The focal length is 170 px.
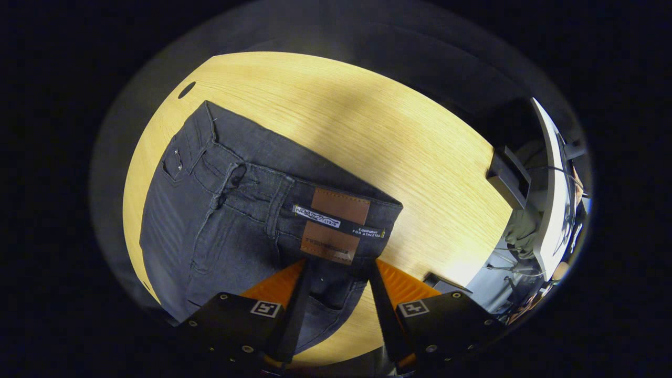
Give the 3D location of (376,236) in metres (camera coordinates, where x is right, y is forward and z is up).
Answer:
(0.032, 0.129, -0.040)

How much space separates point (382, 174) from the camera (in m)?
0.145

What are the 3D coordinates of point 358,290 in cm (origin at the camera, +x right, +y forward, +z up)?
(2.0, 12.9, -10.0)

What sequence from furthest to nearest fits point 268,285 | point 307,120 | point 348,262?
point 307,120
point 348,262
point 268,285

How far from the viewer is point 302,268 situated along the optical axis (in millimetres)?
118

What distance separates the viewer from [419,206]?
0.139 metres

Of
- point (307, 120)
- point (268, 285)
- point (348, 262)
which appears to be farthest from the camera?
point (307, 120)

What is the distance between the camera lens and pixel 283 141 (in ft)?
0.487

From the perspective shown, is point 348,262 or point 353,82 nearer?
point 348,262

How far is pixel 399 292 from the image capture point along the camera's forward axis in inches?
3.21

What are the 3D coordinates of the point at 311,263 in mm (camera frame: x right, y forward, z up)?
(-23, 133, -69)

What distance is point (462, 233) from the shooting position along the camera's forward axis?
0.437 ft

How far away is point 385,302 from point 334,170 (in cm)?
11.9

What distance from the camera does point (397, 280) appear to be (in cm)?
9.7

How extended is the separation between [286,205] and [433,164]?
14.3 centimetres

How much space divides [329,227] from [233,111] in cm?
20.0

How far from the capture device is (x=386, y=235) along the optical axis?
0.431 ft

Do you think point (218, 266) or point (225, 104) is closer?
point (218, 266)

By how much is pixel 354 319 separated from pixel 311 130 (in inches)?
8.95

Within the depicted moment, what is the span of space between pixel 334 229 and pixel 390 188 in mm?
63

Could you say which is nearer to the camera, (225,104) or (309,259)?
(309,259)

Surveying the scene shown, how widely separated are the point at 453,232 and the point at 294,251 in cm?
15.2

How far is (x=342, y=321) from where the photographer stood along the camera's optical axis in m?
0.126
